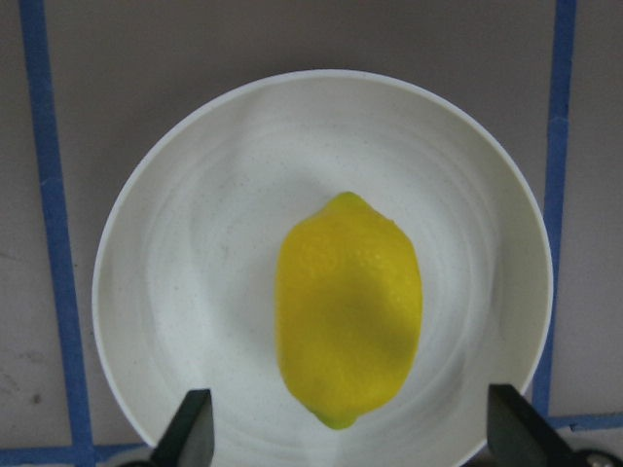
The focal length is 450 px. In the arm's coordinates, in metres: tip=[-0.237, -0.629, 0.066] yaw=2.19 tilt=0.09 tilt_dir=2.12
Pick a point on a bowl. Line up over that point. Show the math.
Bowl: at (204, 213)
Going straight down, the gripper lands at: (346, 394)
Gap right in the picture ~ -0.054 m
Gap up in the picture ~ 0.063 m
Picture right, in the arm's axes = (cos(yaw), sin(yaw)) = (cos(2.19), sin(2.19)) = (-0.580, 0.814)
Picture up, in the arm's axes = (-sin(yaw), cos(yaw)) = (-0.814, -0.580)
Move = gap right * picture right + gap up * picture up = -0.054 * (-0.580, 0.814) + 0.063 * (-0.814, -0.580) = (-0.020, -0.080) m
Target = tip + move = (-0.237, -0.629) + (-0.020, -0.080) = (-0.257, -0.709) m
Length of the move = sqrt((-0.020)**2 + (-0.080)**2) = 0.082 m
Lined up already (within 0.02 m)? 0.082 >= 0.02, so no
